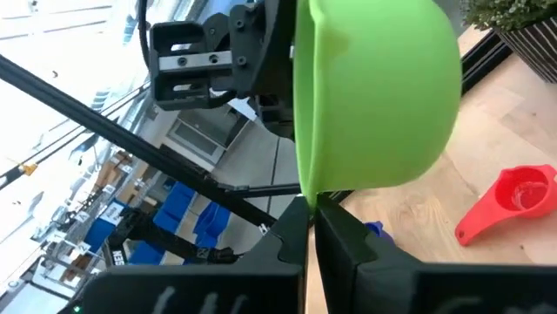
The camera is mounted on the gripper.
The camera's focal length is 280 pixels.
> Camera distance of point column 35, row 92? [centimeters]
I'd say 56.5 cm.
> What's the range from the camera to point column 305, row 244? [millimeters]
Point column 305, row 244 sits about 68 mm away.
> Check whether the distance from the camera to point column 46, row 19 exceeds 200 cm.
Yep.
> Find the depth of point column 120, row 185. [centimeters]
339.8 cm from the camera.
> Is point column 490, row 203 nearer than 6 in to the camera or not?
Nope.
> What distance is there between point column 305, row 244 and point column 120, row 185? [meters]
I'd say 3.864 m.
